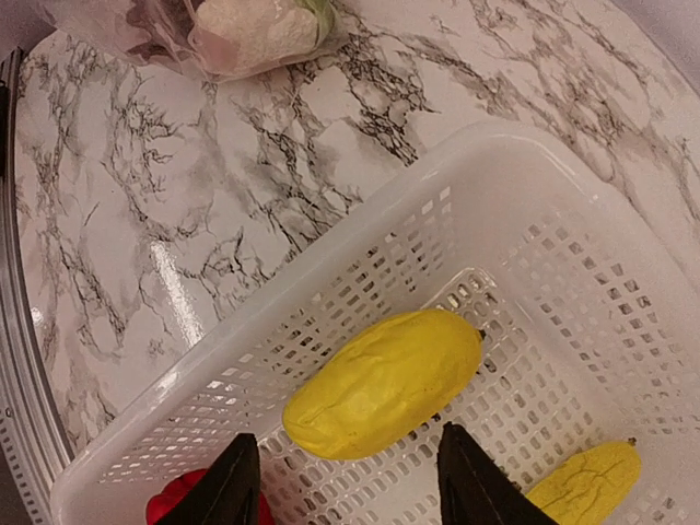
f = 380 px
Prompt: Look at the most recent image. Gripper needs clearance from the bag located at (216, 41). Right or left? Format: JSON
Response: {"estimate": "right"}

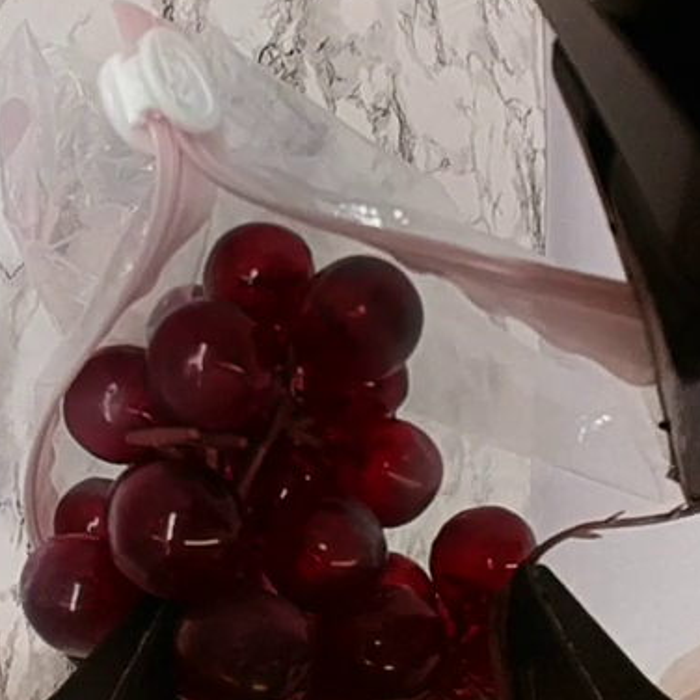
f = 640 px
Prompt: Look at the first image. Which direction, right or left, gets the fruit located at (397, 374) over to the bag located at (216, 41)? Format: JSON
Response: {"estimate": "left"}

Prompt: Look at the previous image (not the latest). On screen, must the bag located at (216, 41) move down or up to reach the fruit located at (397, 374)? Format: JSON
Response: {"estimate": "down"}

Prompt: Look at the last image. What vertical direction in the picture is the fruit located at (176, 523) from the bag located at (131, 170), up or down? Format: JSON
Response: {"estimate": "down"}

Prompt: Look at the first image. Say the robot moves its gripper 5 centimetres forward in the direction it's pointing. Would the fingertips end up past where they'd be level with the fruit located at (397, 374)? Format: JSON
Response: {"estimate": false}

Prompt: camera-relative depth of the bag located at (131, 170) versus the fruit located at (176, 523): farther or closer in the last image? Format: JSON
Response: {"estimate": "farther"}

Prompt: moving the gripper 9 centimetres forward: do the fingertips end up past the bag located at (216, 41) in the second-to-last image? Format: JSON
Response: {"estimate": false}

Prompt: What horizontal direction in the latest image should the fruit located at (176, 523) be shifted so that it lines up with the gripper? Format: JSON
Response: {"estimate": "right"}

